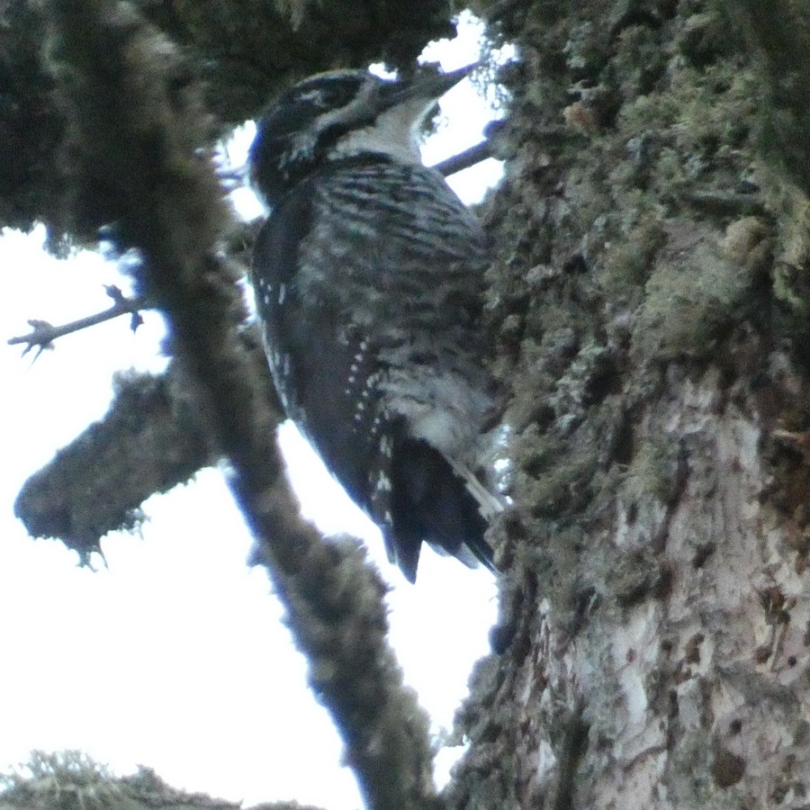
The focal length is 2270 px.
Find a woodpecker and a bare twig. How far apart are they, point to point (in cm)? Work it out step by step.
Woodpecker: pixel (378, 309), depth ≈ 75.9 cm
Bare twig: pixel (83, 323), depth ≈ 67.0 cm
Gap across the image ≈ 8.1 cm
Depth gap = 75.9 − 67.0 = 8.9 cm
Total distance = √(gap across the image² + depth gap²) = √(8.1² + 8.9²) = 12.0 cm
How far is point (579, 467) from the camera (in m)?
0.541
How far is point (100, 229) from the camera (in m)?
0.370
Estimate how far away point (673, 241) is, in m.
0.543
